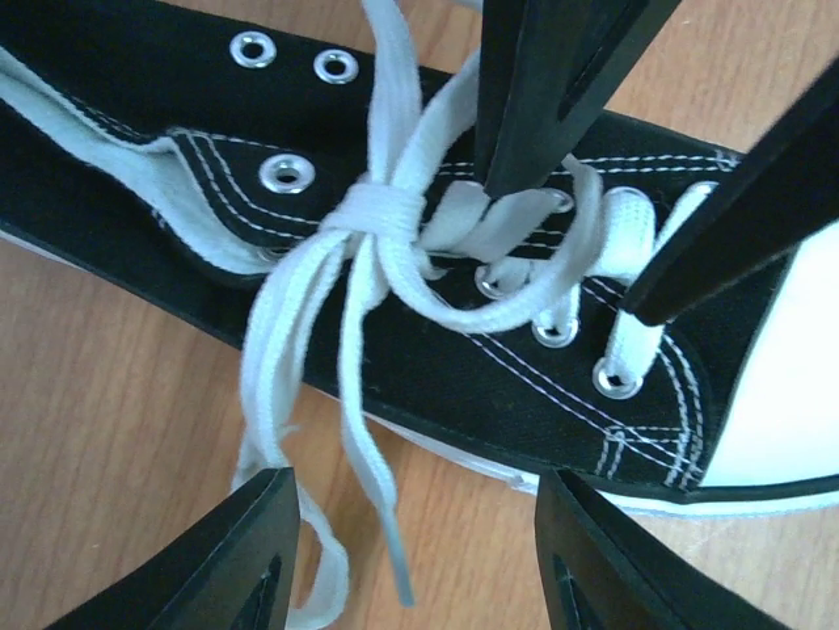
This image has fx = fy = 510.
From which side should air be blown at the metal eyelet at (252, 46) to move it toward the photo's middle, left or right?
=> Left.
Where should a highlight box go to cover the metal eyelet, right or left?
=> Left.
